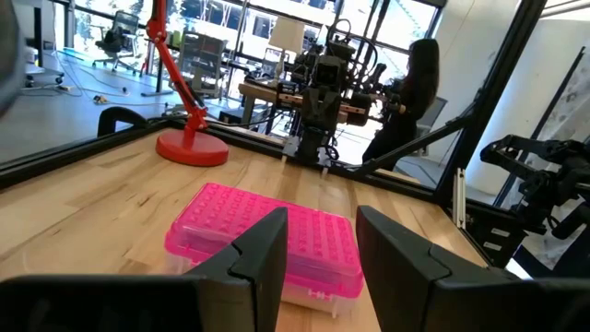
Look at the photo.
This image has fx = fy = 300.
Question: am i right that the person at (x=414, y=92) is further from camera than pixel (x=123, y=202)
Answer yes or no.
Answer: yes

